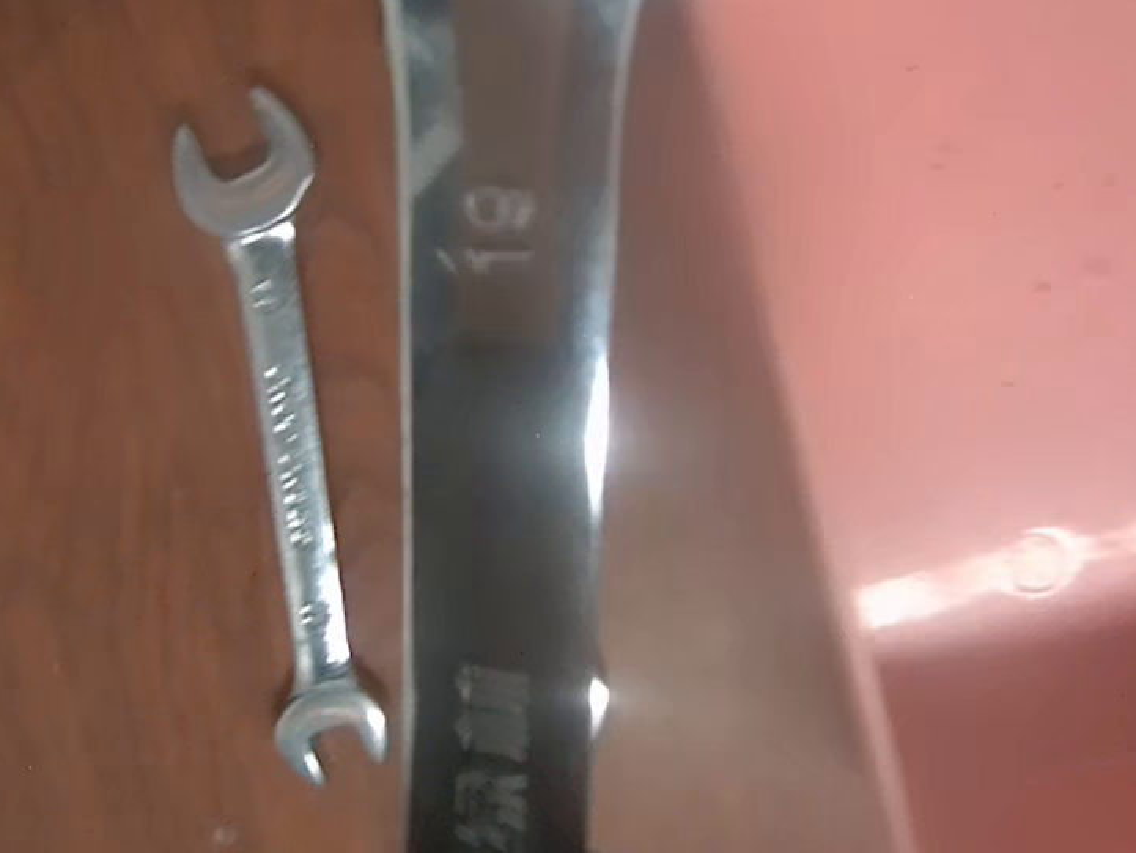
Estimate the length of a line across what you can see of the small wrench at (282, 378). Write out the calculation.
True size ≈ 13.1 cm
Edges: (245, 172), (347, 731)
Size in pixels = sqrt((347 - 245)^2 + (731 - 172)^2) = 568 px
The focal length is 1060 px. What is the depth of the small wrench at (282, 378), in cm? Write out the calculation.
Depth = focal length * true size / size in pixels = 1060 * 13.1 / 568 = 24.4 cm
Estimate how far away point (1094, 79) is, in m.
0.22
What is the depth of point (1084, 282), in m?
0.23
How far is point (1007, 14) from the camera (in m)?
0.22
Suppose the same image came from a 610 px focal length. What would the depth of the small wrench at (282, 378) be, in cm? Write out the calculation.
Depth = focal length * true size / size in pixels = 610 * 13.1 / 568 = 14.1 cm
